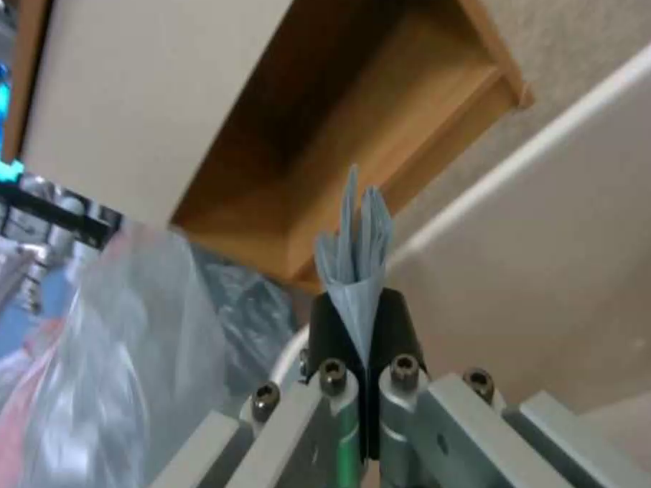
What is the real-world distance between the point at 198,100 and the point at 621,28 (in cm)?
43.9

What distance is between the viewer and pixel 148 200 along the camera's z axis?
1.435 ft

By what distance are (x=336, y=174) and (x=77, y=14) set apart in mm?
355

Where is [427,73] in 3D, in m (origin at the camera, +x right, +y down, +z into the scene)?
(0.135, -0.170, 0.462)

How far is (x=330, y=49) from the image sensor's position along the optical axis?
659 millimetres

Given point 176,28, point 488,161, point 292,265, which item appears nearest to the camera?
point 176,28

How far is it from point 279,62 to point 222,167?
0.701ft

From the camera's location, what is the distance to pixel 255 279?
0.569 m

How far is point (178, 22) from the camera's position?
318 millimetres

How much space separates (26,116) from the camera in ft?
1.131

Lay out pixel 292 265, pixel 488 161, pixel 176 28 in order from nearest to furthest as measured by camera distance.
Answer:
pixel 176 28
pixel 488 161
pixel 292 265

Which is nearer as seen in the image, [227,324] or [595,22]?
[595,22]

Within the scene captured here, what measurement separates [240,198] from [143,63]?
280mm

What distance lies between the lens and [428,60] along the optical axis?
1.527ft

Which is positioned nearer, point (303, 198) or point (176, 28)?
point (176, 28)

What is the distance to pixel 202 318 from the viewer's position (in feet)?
1.746

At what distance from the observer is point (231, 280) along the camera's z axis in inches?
22.03

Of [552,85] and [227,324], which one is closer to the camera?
[552,85]

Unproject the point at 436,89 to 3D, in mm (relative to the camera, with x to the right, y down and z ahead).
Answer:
(141, -148, 444)

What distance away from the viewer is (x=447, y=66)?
1.440ft

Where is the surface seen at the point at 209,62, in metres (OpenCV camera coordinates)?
(-0.115, -0.135, 0.346)

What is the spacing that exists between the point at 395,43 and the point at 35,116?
454 millimetres

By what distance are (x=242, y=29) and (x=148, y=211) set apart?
0.733ft
